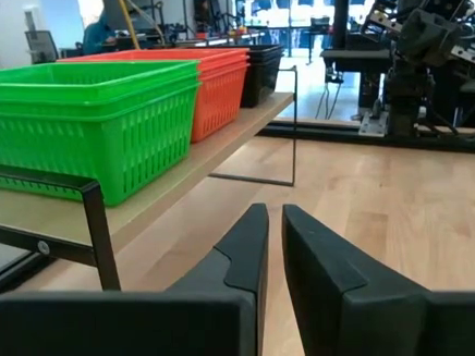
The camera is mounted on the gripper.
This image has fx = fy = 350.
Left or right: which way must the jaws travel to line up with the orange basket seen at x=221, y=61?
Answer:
left
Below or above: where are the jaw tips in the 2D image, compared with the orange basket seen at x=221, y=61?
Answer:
below
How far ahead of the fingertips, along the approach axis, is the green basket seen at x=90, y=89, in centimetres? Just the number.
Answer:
8.7
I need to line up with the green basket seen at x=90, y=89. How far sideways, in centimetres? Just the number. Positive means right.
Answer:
-8.9
